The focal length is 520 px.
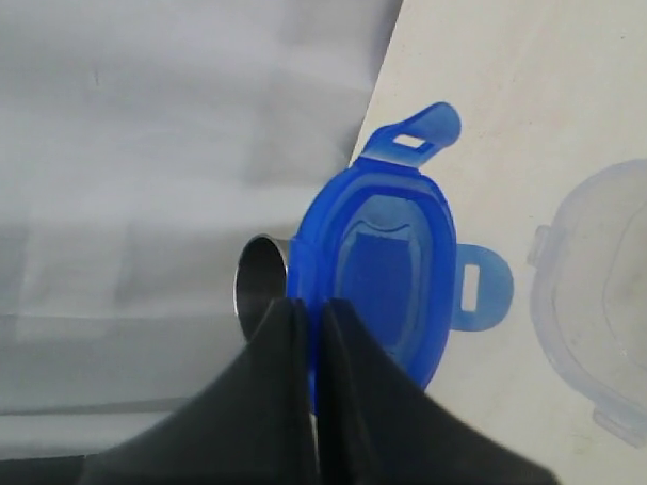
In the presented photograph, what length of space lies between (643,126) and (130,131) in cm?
37.7

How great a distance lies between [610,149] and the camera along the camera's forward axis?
33.4 cm

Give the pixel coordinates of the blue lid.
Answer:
(385, 272)

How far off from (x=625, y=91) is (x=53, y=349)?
49.2cm

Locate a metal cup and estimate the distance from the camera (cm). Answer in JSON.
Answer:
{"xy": [258, 290], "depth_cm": 44.8}

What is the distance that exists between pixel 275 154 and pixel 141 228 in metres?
0.15

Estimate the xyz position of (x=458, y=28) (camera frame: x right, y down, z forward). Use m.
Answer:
(0.114, -0.181, 0.441)

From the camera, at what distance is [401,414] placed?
7.3cm

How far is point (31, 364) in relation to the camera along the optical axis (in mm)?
473

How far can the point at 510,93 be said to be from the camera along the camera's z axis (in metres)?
0.40

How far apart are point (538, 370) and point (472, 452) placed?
1.123ft

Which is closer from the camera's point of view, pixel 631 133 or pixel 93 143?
pixel 631 133

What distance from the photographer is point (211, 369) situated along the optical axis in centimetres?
59.5

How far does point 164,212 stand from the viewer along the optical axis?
0.48 m

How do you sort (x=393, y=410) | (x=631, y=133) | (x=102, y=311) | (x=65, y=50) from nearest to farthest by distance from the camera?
(x=393, y=410) → (x=631, y=133) → (x=65, y=50) → (x=102, y=311)

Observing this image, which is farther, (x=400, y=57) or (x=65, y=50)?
(x=400, y=57)

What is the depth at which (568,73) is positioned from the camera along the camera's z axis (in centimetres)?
35.8

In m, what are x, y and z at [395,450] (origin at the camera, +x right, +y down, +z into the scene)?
(0.008, 0.024, 0.063)

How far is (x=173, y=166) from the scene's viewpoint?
0.47 m
